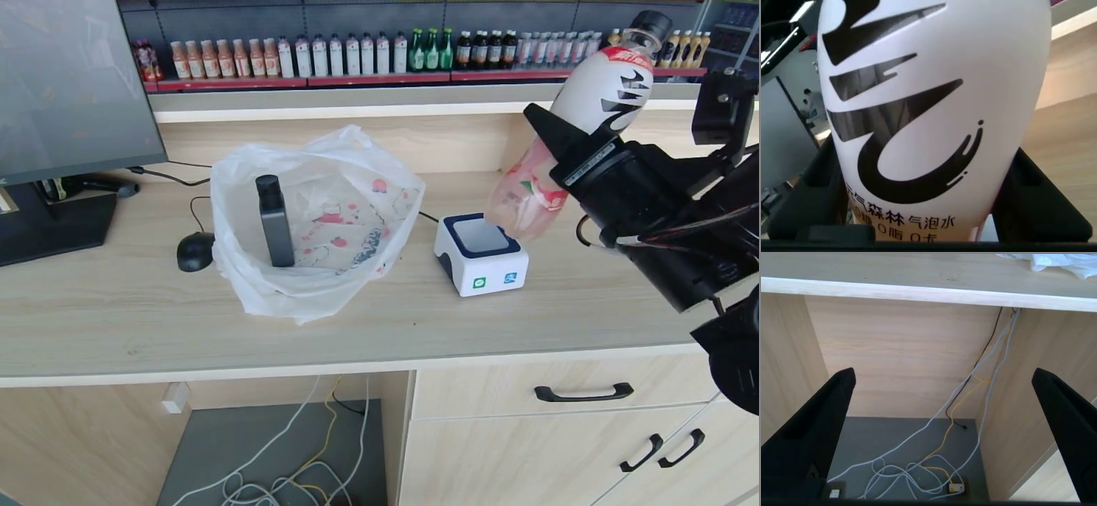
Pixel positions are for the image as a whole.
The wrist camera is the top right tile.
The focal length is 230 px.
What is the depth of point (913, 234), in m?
0.079
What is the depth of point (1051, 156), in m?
0.370
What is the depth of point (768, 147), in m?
0.728
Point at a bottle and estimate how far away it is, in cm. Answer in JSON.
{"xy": [928, 120], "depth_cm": 6.0}
